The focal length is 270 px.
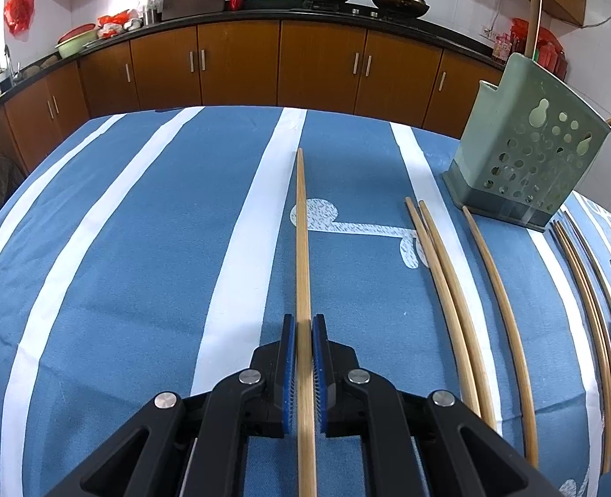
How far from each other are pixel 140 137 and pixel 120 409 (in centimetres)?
27.1

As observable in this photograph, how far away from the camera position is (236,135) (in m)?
0.247

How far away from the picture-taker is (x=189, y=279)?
14.0cm

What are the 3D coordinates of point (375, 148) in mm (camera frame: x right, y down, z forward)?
(70, -100, 255)

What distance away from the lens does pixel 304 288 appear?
13.7cm

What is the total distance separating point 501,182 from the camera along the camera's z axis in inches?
7.04

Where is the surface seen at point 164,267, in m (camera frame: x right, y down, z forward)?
(-0.081, 0.010, 0.143)

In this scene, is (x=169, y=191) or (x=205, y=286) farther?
(x=169, y=191)

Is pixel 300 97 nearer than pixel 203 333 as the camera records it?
No

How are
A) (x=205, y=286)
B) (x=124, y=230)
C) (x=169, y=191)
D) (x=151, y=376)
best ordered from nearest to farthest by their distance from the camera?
(x=151, y=376)
(x=205, y=286)
(x=124, y=230)
(x=169, y=191)

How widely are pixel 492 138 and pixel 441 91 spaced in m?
1.272

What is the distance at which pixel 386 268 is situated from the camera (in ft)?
0.516

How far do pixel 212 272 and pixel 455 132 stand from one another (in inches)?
60.56

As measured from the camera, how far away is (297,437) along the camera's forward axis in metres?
0.092

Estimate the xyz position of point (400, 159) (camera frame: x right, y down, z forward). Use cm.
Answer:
(9.2, -8.7, 24.6)

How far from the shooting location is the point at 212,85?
1081 mm

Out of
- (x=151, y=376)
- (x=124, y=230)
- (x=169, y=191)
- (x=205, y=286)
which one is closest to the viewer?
(x=151, y=376)

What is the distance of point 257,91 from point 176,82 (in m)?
0.417

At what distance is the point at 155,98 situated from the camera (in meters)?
1.089

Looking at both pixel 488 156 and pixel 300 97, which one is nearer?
pixel 488 156

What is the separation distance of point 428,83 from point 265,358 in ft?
4.637

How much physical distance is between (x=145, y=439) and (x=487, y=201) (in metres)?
0.262

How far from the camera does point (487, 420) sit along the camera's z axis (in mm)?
95
